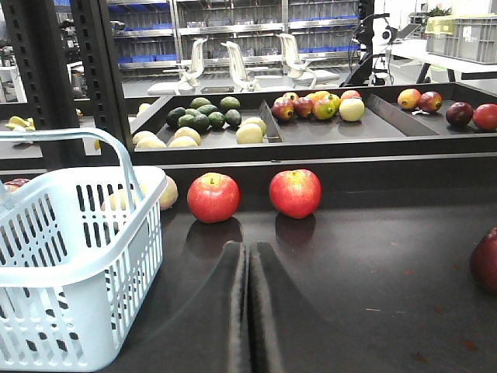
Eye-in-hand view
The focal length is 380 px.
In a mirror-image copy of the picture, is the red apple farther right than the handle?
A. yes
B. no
B.
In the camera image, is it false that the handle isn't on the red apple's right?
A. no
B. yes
A.
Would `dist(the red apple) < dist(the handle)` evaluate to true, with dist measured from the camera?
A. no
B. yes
A.
